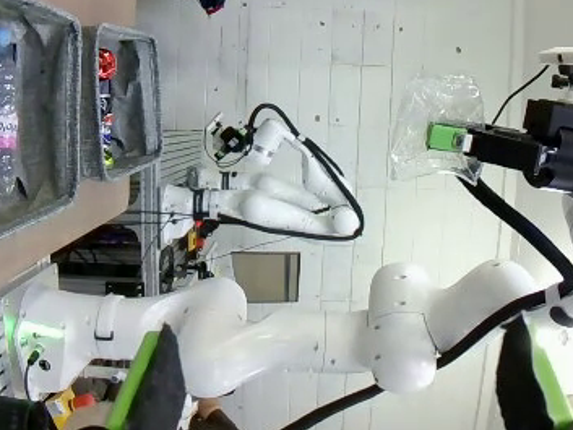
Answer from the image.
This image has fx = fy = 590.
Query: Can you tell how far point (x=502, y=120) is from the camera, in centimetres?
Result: About 354.4 cm.
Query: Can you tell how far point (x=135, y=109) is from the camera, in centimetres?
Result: About 100.4 cm.
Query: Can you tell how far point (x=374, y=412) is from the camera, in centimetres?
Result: About 393.6 cm.
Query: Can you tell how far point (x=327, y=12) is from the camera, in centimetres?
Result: About 353.3 cm.
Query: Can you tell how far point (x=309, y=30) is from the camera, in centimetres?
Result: About 356.3 cm.
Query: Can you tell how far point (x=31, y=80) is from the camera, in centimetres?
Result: About 64.9 cm.
